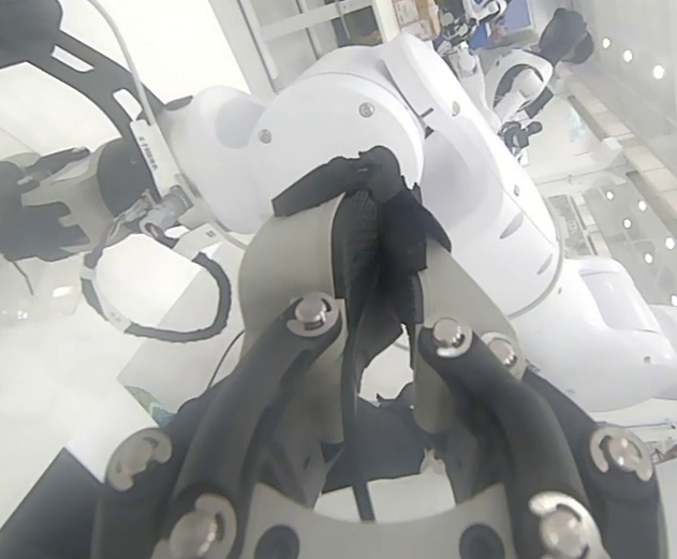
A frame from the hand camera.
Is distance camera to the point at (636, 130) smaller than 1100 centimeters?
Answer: yep
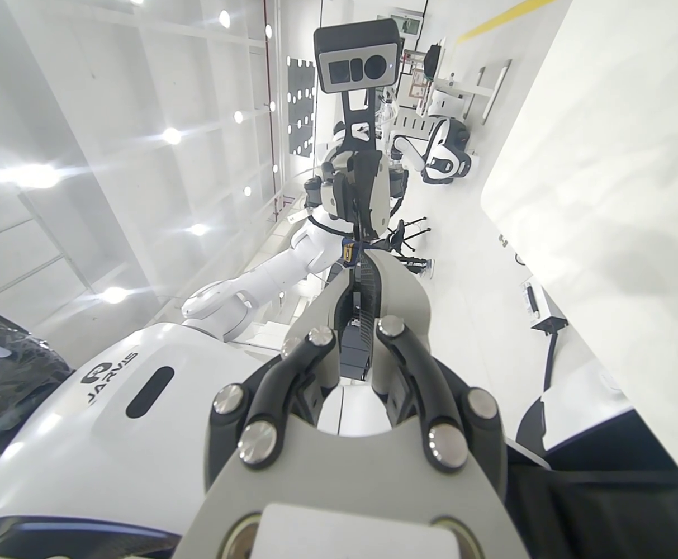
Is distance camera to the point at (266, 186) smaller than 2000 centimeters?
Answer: yep
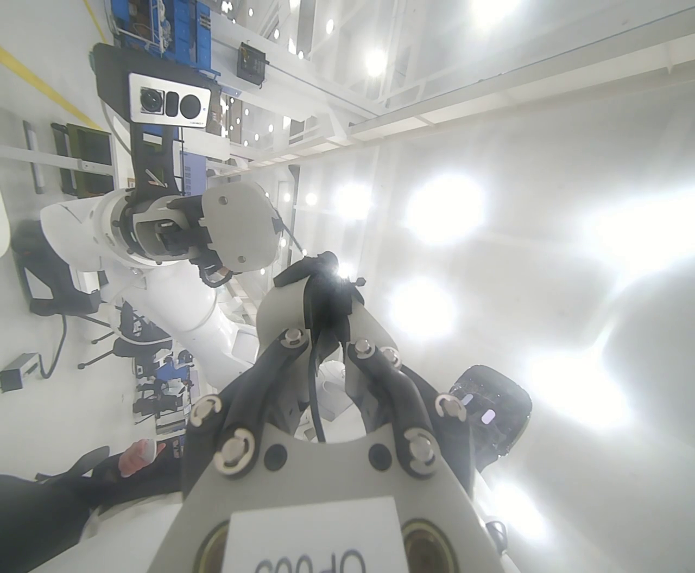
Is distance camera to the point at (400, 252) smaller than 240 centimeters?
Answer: nope
